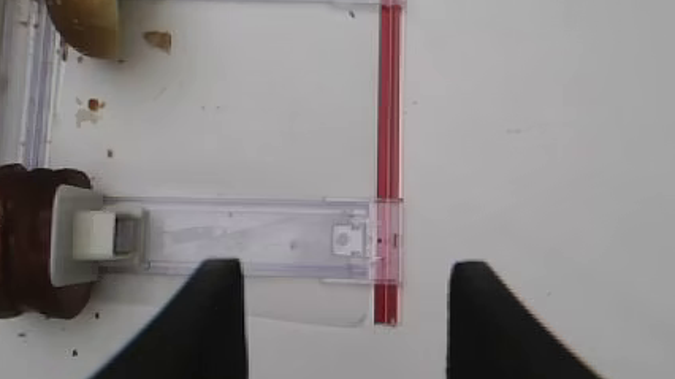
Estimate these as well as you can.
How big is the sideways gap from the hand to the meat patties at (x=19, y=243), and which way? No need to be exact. Left by 125 mm
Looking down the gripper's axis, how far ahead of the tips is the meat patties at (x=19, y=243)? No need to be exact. 161 mm
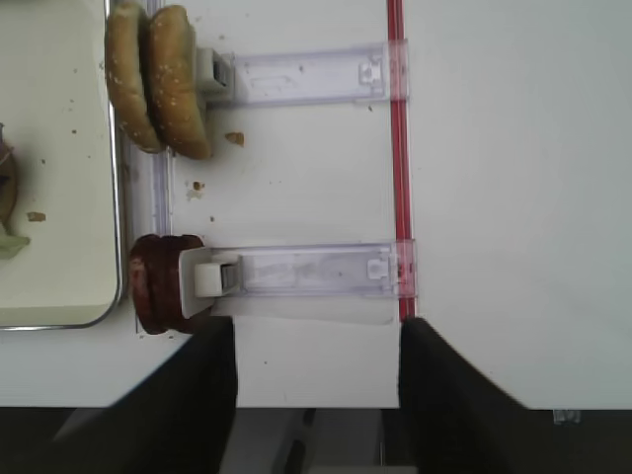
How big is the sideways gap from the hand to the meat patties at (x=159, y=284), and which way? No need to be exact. Left by 90 mm
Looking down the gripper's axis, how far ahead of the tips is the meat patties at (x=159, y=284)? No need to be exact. 145 mm
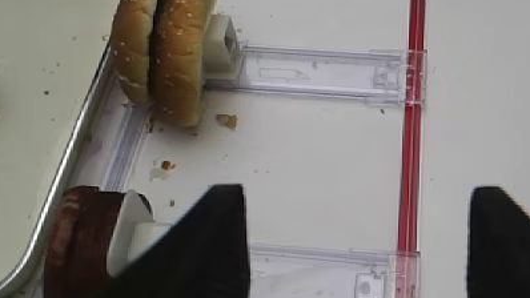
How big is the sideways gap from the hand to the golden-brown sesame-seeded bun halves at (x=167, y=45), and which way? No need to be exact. Left by 97 mm
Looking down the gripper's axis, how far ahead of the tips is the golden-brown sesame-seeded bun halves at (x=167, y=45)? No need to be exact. 215 mm
